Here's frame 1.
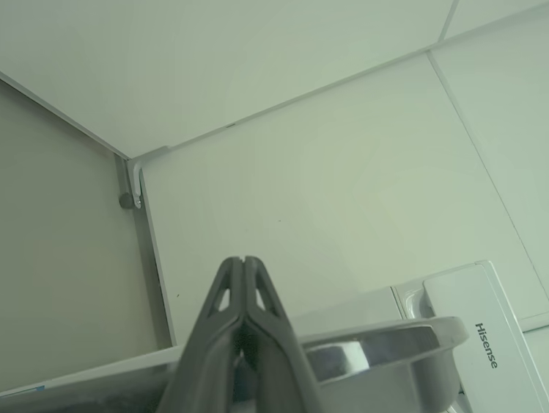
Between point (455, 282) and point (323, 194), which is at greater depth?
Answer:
point (323, 194)
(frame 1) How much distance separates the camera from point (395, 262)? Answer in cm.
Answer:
91.9 centimeters
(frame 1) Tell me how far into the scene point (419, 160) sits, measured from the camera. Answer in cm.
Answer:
96.3 centimeters
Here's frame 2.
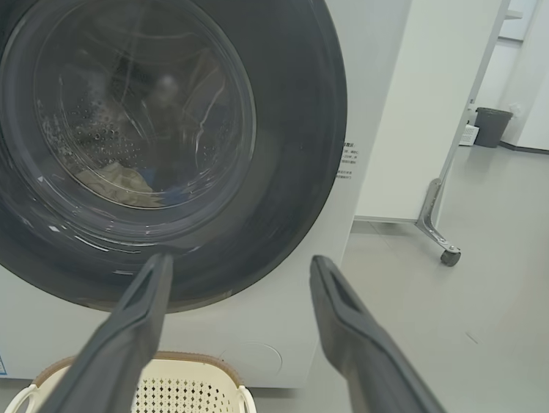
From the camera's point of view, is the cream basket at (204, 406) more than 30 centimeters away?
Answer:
yes
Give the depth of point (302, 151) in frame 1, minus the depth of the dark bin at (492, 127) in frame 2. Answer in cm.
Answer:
-248.3 centimeters
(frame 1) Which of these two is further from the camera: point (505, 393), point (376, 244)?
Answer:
point (376, 244)
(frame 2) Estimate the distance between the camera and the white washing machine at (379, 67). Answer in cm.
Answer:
42.2 centimeters
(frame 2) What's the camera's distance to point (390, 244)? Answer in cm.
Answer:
130.7 centimeters
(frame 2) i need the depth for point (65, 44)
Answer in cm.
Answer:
39.2 centimeters
